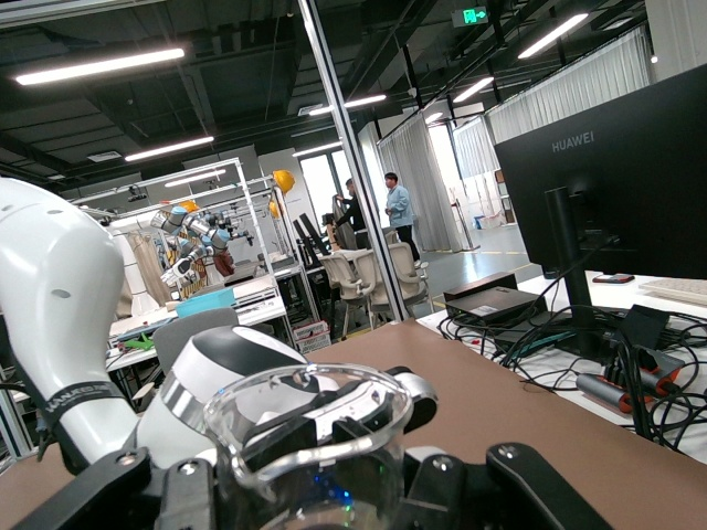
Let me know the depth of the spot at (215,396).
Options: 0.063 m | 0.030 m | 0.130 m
0.130 m
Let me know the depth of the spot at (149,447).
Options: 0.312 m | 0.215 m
0.312 m
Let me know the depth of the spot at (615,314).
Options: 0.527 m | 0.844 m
0.844 m
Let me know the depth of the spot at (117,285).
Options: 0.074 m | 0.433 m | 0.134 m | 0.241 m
0.433 m
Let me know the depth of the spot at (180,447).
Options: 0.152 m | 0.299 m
0.299 m
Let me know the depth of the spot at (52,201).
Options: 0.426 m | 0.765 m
0.426 m
